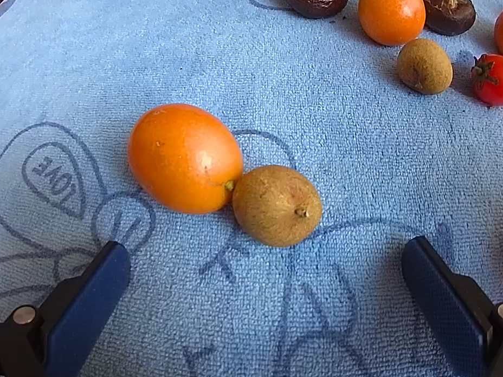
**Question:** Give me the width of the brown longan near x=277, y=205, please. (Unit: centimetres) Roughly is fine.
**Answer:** around 3 cm

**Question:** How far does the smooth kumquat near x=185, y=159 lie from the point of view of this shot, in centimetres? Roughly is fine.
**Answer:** around 10 cm

